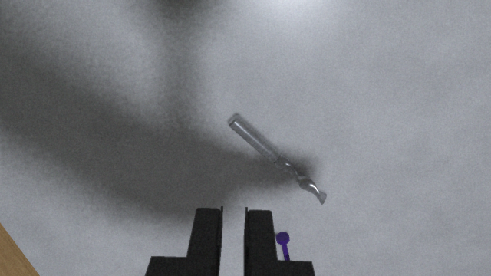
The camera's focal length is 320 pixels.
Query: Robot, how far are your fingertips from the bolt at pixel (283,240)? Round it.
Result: 9cm.
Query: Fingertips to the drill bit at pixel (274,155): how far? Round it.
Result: 6cm.
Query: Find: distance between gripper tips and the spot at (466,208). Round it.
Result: 18cm.
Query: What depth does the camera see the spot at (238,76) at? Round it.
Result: 18cm.
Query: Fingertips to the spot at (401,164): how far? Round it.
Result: 13cm.
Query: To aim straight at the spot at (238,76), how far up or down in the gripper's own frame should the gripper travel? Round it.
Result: Up by 5cm.
